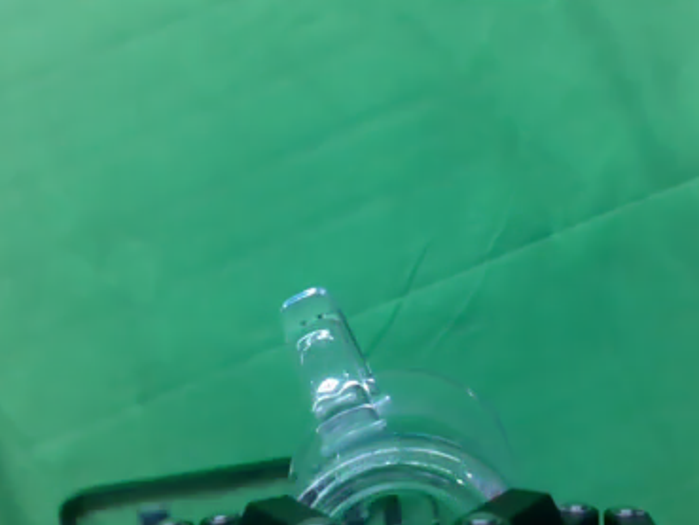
The surface at column 233, row 368 sits 19 inches from the camera.
The image puts the surface at column 434, row 52 at a depth of 18 inches.
The distance between the camera and the surface at column 523, row 306 comes out to 18 inches.
Seen from the camera, the surface at column 643, row 482 lies at a depth of 18 inches.
The camera is separated from the surface at column 434, row 139 by 18 inches.
In camera coordinates, the surface at column 209, row 351 has a depth of 19 inches.
The surface at column 364, row 330 is at a depth of 18 inches.
